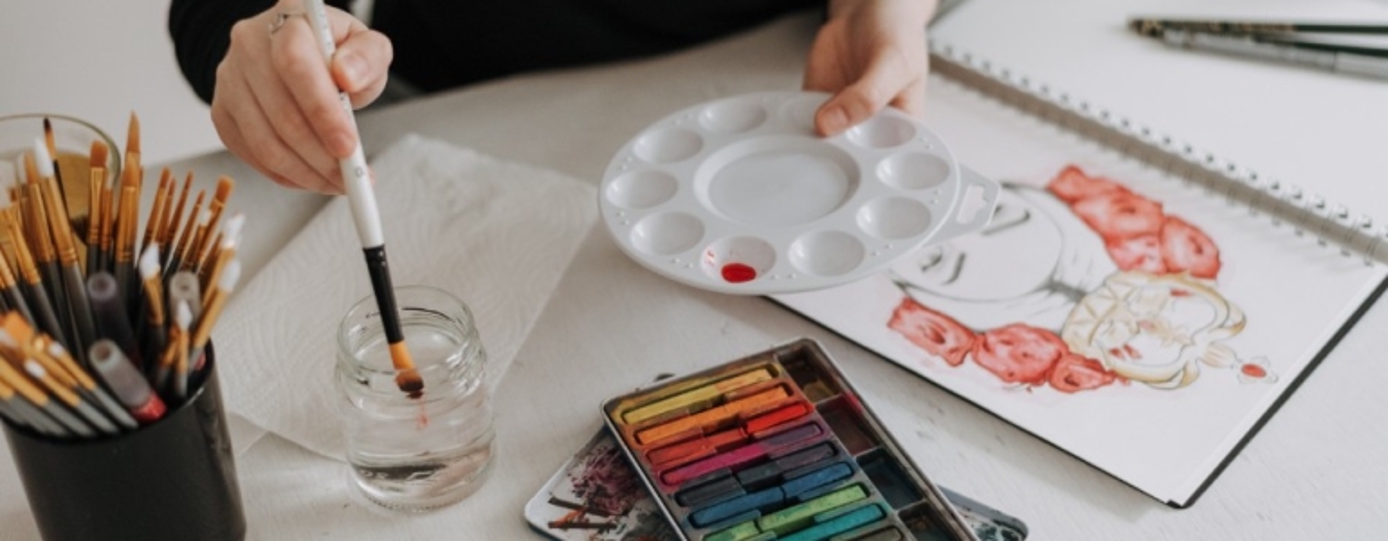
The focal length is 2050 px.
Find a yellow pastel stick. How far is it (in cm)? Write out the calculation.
Location: (696, 395)
Opposite edges: (622, 419), (768, 372)
Size in pixels = sqrt((768 - 622)^2 + (419 - 372)^2) = 153 px
Real size ≈ 6.5 cm
Distance = focal length * real size / size in pixels = 2050 * 6.5 / 153 = 87.1 cm
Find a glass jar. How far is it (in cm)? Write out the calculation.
Location: (426, 422)
Opposite edges: (406, 287), (422, 511)
Size in pixels = sqrt((422 - 406)^2 + (511 - 287)^2) = 225 px
Real size ≈ 9.3 cm
Distance = focal length * real size / size in pixels = 2050 * 9.3 / 225 = 84.7 cm
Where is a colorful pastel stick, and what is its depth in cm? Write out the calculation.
Location: (739, 455)
Opposite edges: (662, 480), (819, 428)
Size in pixels = sqrt((819 - 662)^2 + (480 - 428)^2) = 165 px
Real size ≈ 6.8 cm
Distance = focal length * real size / size in pixels = 2050 * 6.8 / 165 = 84.5 cm
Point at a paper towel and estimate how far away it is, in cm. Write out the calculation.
Location: (424, 244)
Opposite edges: (222, 381), (572, 179)
Size in pixels = sqrt((572 - 222)^2 + (381 - 179)^2) = 404 px
Real size ≈ 19.1 cm
Distance = focal length * real size / size in pixels = 2050 * 19.1 / 404 = 96.9 cm
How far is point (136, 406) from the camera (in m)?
0.74
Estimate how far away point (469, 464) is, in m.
0.85
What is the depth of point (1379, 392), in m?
0.90
